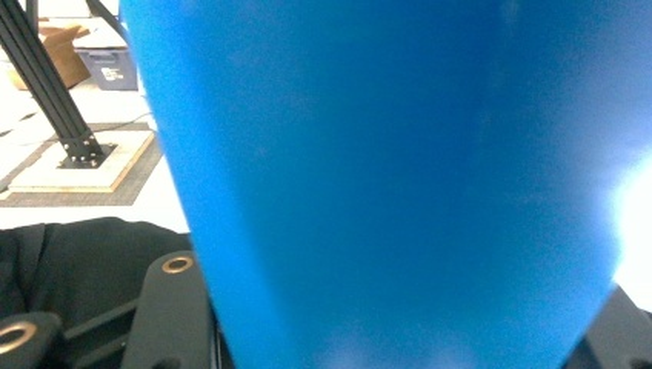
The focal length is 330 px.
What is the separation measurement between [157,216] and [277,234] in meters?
1.491

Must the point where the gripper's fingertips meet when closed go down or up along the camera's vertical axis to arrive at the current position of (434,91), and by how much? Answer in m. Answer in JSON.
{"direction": "up", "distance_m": 0.019}

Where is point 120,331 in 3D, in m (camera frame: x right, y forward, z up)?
(-0.046, 0.074, -0.033)

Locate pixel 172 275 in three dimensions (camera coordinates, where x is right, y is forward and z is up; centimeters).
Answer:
(-3.6, 7.8, -2.1)

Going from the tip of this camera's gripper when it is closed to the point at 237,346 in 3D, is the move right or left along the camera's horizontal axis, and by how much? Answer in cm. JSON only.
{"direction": "left", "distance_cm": 2.7}

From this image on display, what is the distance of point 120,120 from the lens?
2020 mm

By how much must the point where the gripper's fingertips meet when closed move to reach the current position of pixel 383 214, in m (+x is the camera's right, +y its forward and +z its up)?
(-0.001, -0.066, 0.004)

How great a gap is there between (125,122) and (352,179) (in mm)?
2333

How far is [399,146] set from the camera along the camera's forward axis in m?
0.042

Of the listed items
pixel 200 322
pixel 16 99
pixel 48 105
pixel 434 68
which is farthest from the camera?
pixel 16 99

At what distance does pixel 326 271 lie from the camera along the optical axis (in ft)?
0.168

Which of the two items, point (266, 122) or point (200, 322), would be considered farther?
point (200, 322)

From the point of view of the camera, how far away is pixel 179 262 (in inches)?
3.30

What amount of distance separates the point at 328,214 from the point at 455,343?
3.6cm

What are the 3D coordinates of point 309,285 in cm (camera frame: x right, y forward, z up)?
(-0.2, 5.3, -1.6)

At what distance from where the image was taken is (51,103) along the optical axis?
1545mm

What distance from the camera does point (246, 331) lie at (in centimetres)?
6.2

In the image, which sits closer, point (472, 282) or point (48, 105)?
point (472, 282)

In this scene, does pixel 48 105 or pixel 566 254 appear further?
pixel 48 105

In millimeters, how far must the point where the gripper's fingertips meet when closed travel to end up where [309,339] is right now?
58

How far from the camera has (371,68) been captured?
3.9 cm

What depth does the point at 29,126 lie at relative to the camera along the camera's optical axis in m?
2.074

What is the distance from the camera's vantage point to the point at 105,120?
6.678ft

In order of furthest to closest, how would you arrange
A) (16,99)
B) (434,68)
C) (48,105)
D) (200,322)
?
1. (16,99)
2. (48,105)
3. (200,322)
4. (434,68)

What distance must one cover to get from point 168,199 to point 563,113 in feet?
5.180

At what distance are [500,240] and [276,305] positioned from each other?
37 mm
